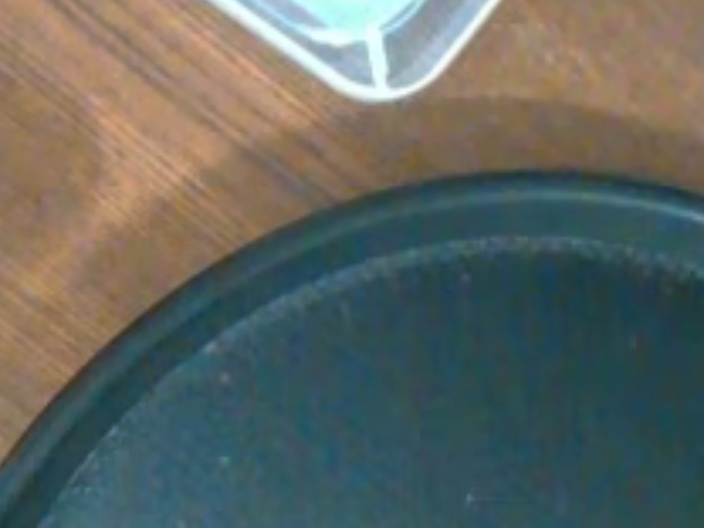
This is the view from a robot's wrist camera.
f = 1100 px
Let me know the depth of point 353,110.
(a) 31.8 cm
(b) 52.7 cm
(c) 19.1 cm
(a)
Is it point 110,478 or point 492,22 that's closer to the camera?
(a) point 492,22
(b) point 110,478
(b)
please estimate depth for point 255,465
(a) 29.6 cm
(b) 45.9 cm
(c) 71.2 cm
(a)
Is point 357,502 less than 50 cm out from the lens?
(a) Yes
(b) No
(a)
